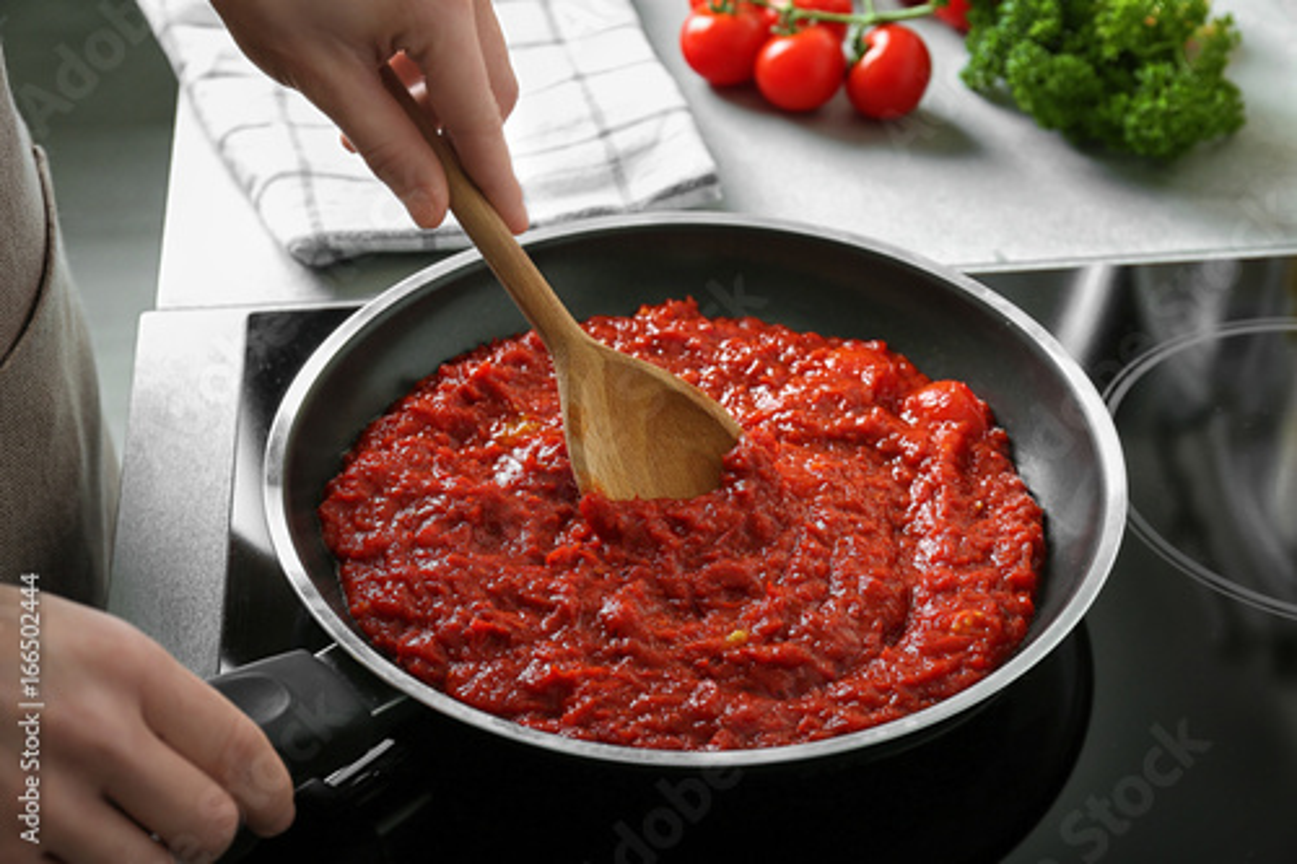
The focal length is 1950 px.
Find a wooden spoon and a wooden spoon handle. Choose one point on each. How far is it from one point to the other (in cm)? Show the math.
Wooden spoon: pixel (595, 377), depth ≈ 64.3 cm
Wooden spoon handle: pixel (491, 232), depth ≈ 62.3 cm
Offset in the image plane ≈ 5.6 cm
Depth offset = 64.3 − 62.3 = 2.0 cm
Total distance = √(offset in the image plane² + depth offset²) = √(5.6² + 2.0²) = 5.9 cm
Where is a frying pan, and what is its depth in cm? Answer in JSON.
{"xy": [719, 284], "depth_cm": 72.9}
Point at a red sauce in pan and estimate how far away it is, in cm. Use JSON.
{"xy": [704, 582], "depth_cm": 61.4}
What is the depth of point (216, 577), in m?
0.63
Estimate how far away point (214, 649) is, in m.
0.61
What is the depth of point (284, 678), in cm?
53.3
